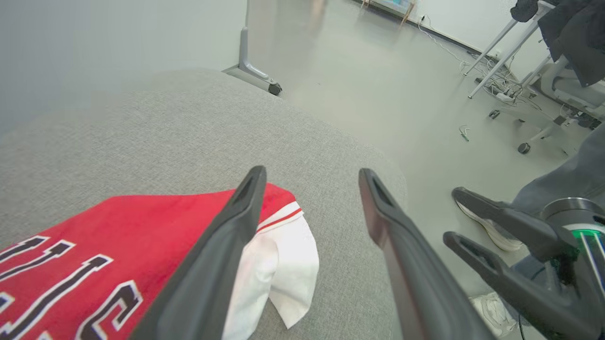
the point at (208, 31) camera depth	0.804 metres
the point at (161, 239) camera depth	0.147 metres
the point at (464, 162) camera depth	1.086 metres
